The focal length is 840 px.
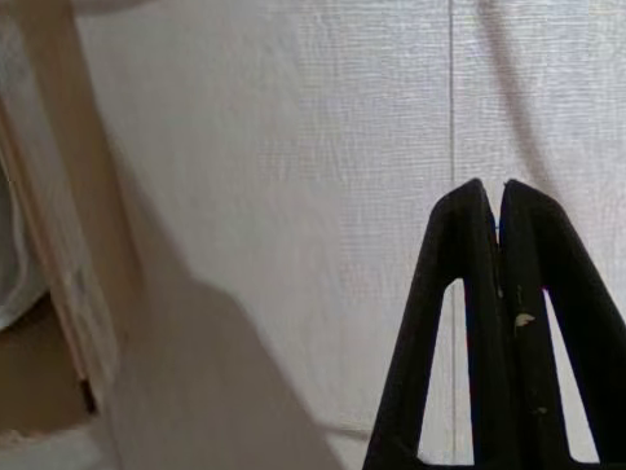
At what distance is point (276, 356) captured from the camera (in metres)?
0.487

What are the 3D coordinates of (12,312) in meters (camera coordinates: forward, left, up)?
(0.394, 0.132, -0.035)

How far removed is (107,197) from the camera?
0.410 metres

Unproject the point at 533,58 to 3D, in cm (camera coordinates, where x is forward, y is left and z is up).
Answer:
(41.1, -11.2, 8.9)

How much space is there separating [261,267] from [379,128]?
0.100 metres

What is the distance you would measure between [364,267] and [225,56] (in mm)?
136

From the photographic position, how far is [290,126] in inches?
16.66

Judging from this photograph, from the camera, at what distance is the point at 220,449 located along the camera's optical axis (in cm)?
51.5

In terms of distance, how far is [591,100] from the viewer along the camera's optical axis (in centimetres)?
42.2

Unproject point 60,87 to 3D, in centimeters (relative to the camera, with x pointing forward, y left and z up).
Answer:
(35.8, 10.2, 6.0)

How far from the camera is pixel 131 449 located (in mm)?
512

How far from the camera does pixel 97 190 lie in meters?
0.396

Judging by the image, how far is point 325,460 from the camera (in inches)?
20.72

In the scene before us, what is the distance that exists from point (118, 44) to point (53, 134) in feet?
0.257

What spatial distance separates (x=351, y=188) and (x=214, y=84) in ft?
0.287

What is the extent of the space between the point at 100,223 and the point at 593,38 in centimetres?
25.3

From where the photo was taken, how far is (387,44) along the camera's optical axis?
1.329 feet

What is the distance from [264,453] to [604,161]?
0.268 meters
